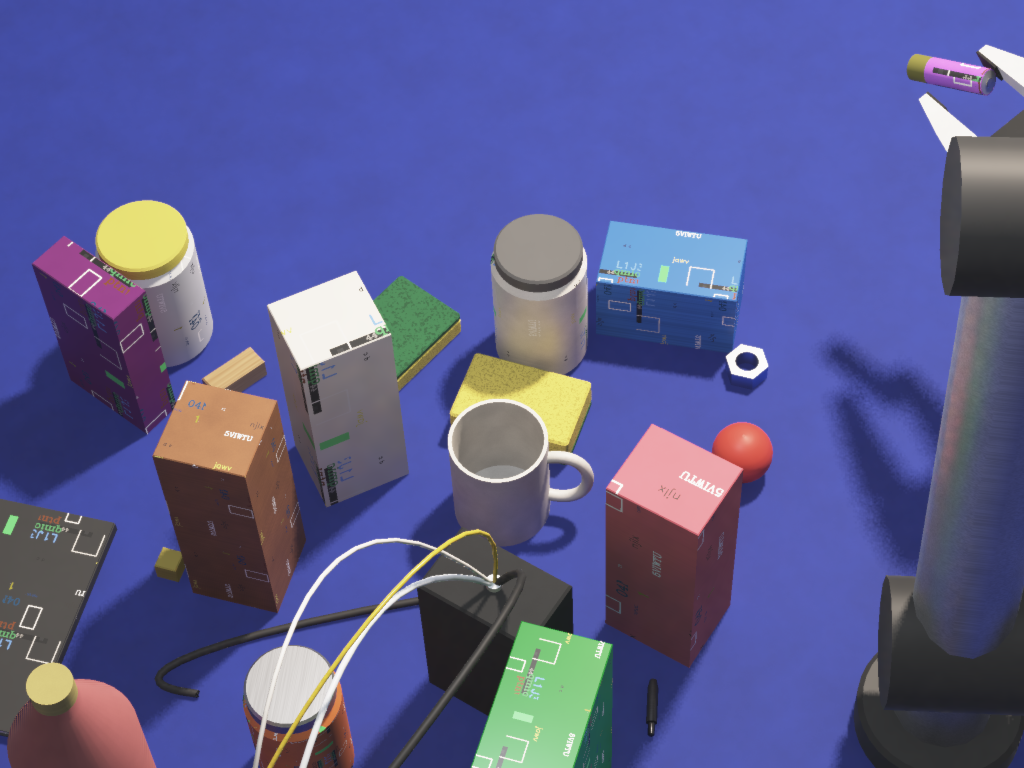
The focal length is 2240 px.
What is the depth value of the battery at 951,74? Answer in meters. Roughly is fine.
1.7 m
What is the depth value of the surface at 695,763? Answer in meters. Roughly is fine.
1.7 m
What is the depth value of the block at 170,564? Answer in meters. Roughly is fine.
1.8 m
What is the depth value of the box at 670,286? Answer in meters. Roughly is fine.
1.9 m
